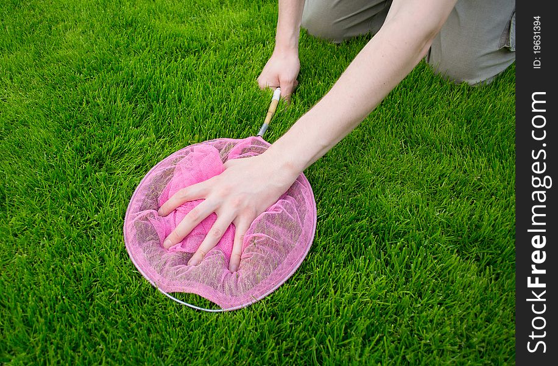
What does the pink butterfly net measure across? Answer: The estimated width of the pink butterfly net is 10.2 inches.
